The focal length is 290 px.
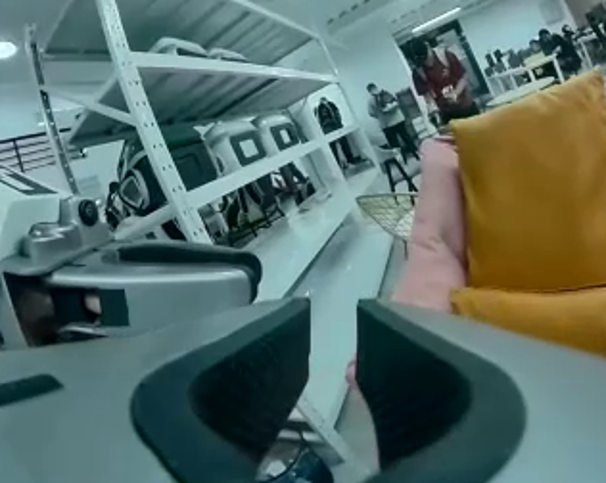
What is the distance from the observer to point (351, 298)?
164.1cm

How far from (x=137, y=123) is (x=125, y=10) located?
715 mm

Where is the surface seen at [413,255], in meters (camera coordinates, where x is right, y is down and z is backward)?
(0.276, 0.044, -0.708)

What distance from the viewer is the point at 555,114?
0.41 meters

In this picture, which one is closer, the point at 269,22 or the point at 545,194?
the point at 545,194

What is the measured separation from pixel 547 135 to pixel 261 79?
4.284 feet

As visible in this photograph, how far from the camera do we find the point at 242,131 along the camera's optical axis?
1265mm

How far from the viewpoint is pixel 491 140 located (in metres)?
0.53

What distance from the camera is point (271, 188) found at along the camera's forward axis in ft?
7.19

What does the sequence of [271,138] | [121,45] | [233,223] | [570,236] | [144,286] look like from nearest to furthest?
1. [144,286]
2. [570,236]
3. [121,45]
4. [271,138]
5. [233,223]

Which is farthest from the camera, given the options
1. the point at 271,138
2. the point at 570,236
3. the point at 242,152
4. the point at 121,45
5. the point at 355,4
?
the point at 355,4

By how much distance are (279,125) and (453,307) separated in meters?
1.33

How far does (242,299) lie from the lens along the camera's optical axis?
0.15m

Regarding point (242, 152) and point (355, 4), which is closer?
point (242, 152)

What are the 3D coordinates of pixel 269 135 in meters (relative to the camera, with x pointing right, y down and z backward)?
(-0.188, -0.558, -1.456)

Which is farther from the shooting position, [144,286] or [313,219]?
[313,219]

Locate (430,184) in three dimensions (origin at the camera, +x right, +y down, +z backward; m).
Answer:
(0.352, -0.145, -0.735)

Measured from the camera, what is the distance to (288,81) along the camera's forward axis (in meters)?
1.54

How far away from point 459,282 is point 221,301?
2.111ft

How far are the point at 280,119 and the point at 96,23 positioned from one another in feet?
3.45

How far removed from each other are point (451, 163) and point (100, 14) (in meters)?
1.10

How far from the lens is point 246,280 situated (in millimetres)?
146

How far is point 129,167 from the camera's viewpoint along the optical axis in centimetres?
85.3
